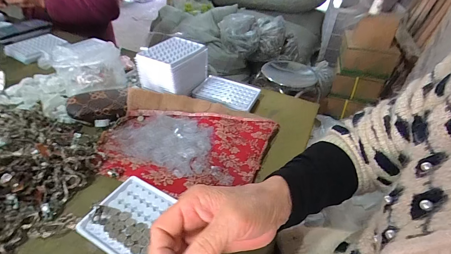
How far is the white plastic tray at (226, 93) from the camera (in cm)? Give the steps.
Opposite edges: (198, 85), (256, 101)
Real size ≈ 13.5 cm
Size in pixels = √((256 − 198)² + (101 − 85)²) = 60 px
Focal length ≈ 250 px
Depth = focal length × real size / size in pixels = 250 × 13.5 / 60 = 56.2 cm
